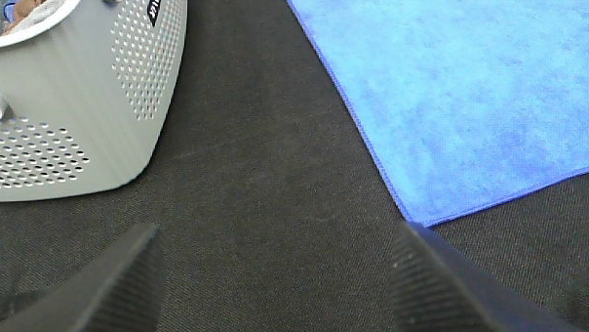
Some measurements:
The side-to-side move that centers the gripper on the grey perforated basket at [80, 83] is 13.8 centimetres left.
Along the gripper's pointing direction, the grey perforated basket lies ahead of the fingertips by 24.2 centimetres.
